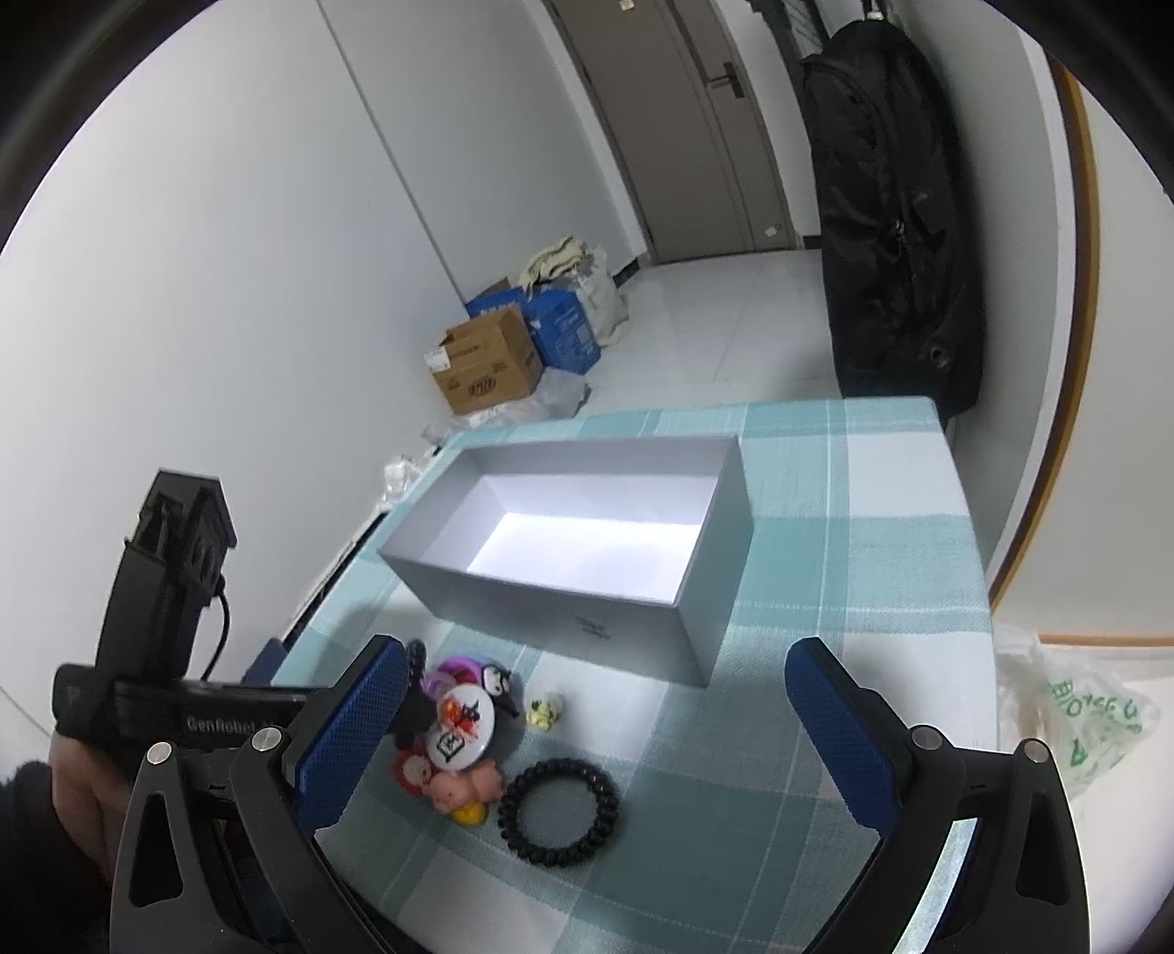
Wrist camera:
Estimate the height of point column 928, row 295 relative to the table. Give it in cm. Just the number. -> 4.4
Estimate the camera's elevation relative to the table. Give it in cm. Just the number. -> 18.1
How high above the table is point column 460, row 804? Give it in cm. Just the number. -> 1.6
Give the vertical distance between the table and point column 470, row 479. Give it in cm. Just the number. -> 4.2
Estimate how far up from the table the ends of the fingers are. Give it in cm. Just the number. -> 7.5
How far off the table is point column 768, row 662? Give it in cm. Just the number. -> 0.0
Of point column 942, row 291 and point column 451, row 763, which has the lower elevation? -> point column 451, row 763
